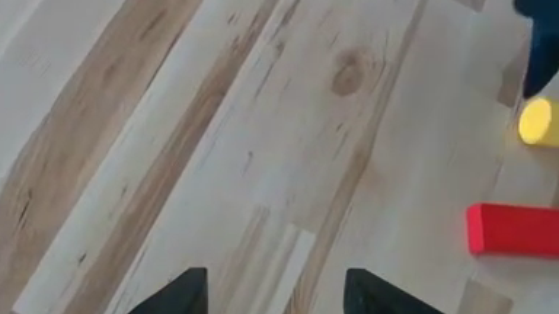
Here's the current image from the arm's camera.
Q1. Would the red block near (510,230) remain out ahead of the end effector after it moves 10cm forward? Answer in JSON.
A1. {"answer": true}

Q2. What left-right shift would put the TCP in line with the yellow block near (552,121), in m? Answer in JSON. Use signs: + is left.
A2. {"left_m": -0.184}

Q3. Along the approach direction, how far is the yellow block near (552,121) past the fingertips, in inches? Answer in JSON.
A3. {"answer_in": 7.8}

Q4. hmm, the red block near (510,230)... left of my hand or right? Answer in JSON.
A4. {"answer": "right"}

